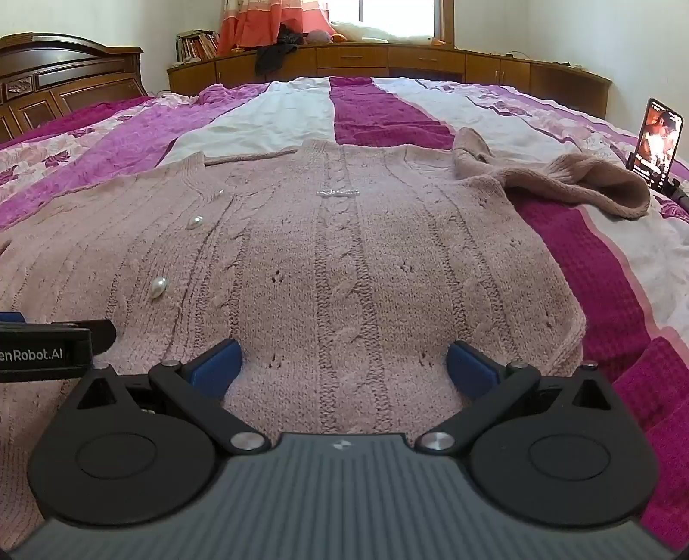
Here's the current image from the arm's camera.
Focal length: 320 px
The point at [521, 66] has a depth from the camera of 175.8 cm.
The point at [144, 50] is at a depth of 154.6 cm.
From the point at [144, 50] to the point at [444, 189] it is 247.0 cm.
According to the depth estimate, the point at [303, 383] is 12.8 cm from the camera.
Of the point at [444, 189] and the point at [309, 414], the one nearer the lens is the point at [309, 414].
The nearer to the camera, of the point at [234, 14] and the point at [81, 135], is the point at [81, 135].
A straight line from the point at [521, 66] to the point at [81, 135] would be 262.4 cm long.
